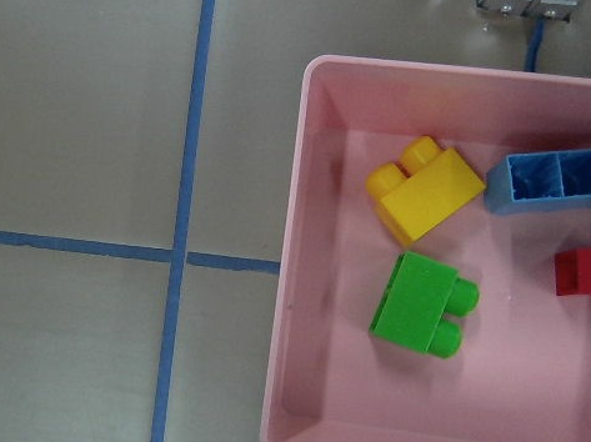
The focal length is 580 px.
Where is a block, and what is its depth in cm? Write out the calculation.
Position in the image: (424, 290)
Edges: (410, 348), (443, 264)
Apparent span = sqrt((443 - 410)^2 + (348 - 264)^2) = 90 px
Actual span: about 6.1 cm
Distance = focal length * actual span / apparent span = 580 * 6.1 / 90 = 39.3 cm
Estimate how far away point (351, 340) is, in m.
0.428
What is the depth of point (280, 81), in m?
0.447
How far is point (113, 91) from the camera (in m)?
0.458
